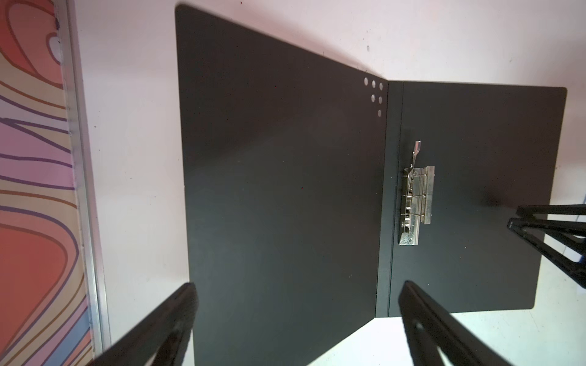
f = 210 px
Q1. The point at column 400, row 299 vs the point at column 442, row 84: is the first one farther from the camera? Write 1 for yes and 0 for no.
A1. 0

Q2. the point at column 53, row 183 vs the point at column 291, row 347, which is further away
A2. The point at column 53, row 183.

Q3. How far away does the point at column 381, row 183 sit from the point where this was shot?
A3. 276 millimetres.

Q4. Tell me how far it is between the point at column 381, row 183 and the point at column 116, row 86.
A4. 342 millimetres.

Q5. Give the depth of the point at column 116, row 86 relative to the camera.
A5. 236 millimetres.

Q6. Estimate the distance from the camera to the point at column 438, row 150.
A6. 274 millimetres.

